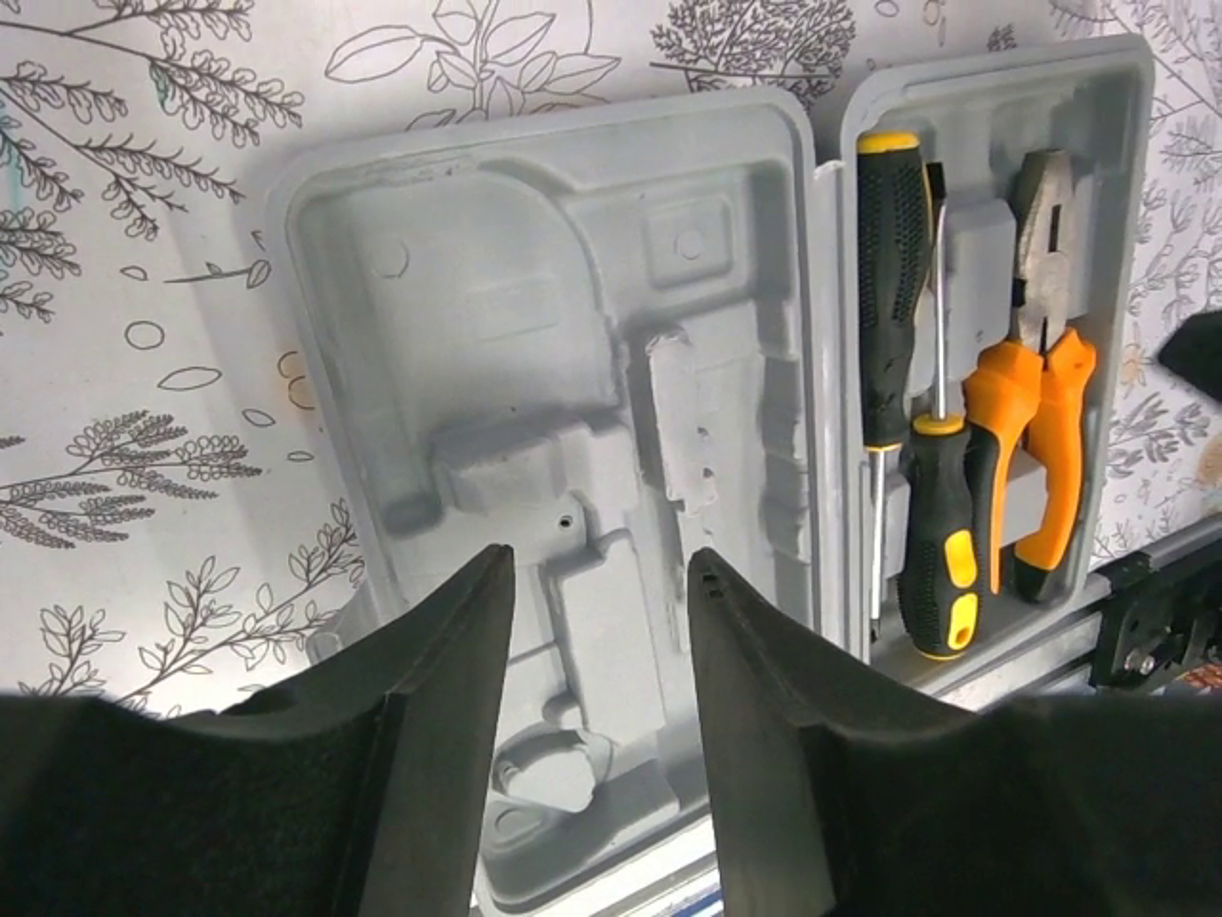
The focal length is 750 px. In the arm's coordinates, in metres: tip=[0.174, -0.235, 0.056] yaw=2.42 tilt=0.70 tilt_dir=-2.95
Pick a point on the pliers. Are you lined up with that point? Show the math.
Pliers: pixel (1028, 381)
Spot straight below the gripper: (539, 509)
Error right in the picture ≈ 0.157 m
Error up in the picture ≈ 0.017 m
Picture right, in the arm's axes = (cos(yaw), sin(yaw)) = (cos(2.42), sin(2.42)) = (-0.751, 0.661)
Picture up, in the arm's axes = (-sin(yaw), cos(yaw)) = (-0.661, -0.751)
Move = error right × picture right + error up × picture up = 0.157 × (-0.751, 0.661) + 0.017 × (-0.661, -0.751) = (-0.129, 0.091) m
New position = tip + move = (0.174, -0.235) + (-0.129, 0.091) = (0.045, -0.144) m
Distance to move = √((-0.129)² + 0.091²) = 0.158 m
Lined up (within 0.02 m)? 0.158 ≥ 0.02, so no
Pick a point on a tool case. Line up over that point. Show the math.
Tool case: pixel (579, 319)
Spot straight below the gripper: (539, 509)
Error right in the picture ≈ 0.017 m
Error up in the picture ≈ 0.041 m
Picture right, in the arm's axes = (cos(yaw), sin(yaw)) = (cos(2.42), sin(2.42)) = (-0.751, 0.661)
Picture up, in the arm's axes = (-sin(yaw), cos(yaw)) = (-0.661, -0.751)
Move = error right × picture right + error up × picture up = 0.017 × (-0.751, 0.661) + 0.041 × (-0.661, -0.751) = (-0.040, -0.020) m
New position = tip + move = (0.174, -0.235) + (-0.040, -0.020) = (0.134, -0.255) m
Distance to move = √((-0.040)² + (-0.020)²) = 0.045 m
Already lined up (within 0.02 m)? 0.045 ≥ 0.02, so no
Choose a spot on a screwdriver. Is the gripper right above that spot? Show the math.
Screwdriver: pixel (940, 602)
Spot straight below the gripper: (539, 509)
Error right in the picture ≈ 0.127 m
Error up in the picture ≈ -0.051 m
Picture right, in the arm's axes = (cos(yaw), sin(yaw)) = (cos(2.42), sin(2.42)) = (-0.751, 0.661)
Picture up, in the arm's axes = (-sin(yaw), cos(yaw)) = (-0.661, -0.751)
Move = error right × picture right + error up × picture up = 0.127 × (-0.751, 0.661) + (-0.051) × (-0.661, -0.751) = (-0.062, 0.122) m
New position = tip + move = (0.174, -0.235) + (-0.062, 0.122) = (0.112, -0.113) m
Distance to move = √((-0.062)² + 0.122²) = 0.137 m
Lined up (within 0.02 m)? 0.137 ≥ 0.02, so no
